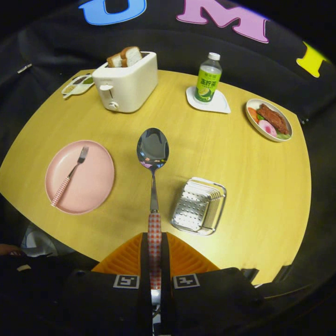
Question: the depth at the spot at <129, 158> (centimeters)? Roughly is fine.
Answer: 39 centimeters

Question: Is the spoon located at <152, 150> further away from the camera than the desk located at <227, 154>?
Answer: no

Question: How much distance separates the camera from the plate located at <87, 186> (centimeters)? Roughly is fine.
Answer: 35 centimeters

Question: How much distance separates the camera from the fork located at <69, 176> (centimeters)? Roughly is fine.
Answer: 35 centimeters

